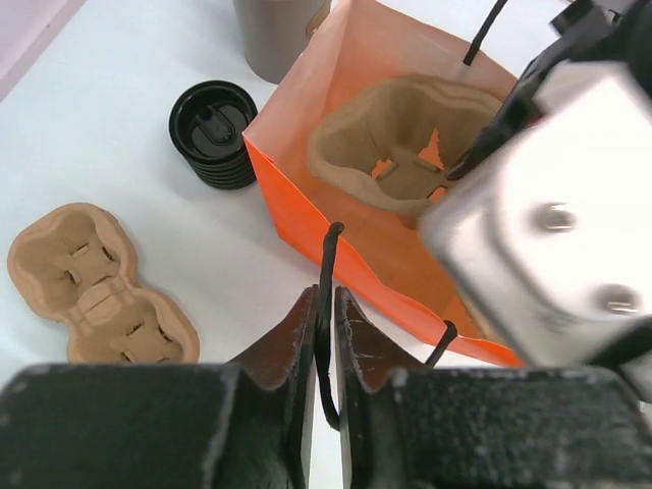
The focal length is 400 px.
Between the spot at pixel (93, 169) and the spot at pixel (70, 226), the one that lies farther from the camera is the spot at pixel (93, 169).
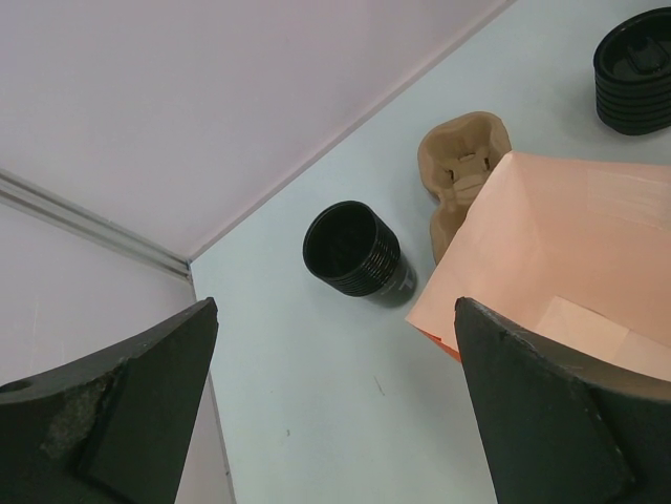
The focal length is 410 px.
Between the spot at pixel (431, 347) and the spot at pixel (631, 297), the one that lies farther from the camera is the spot at pixel (431, 347).
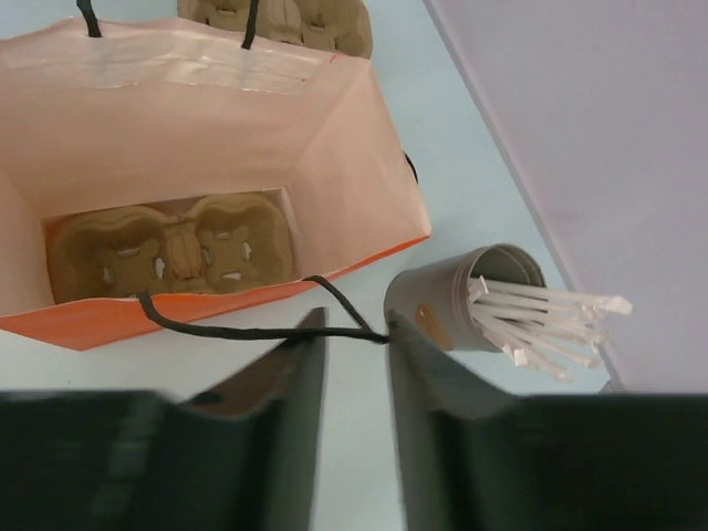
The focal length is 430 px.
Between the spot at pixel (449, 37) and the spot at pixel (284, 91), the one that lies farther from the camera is the spot at pixel (449, 37).
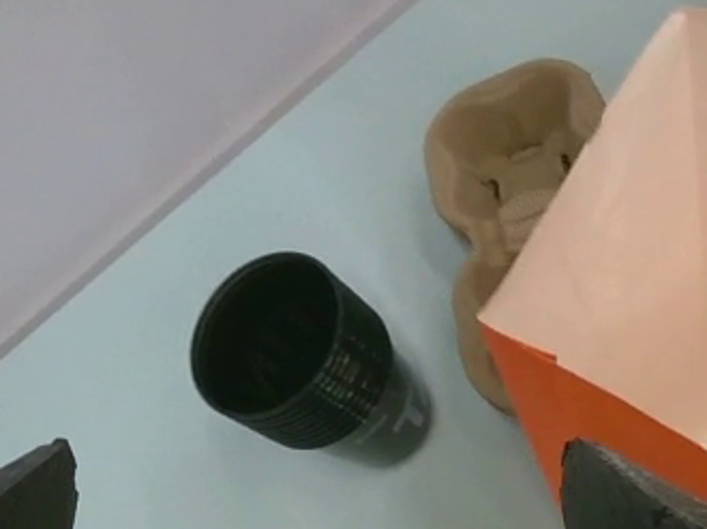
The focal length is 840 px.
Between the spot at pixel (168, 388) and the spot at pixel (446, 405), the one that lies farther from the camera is the spot at pixel (168, 388).
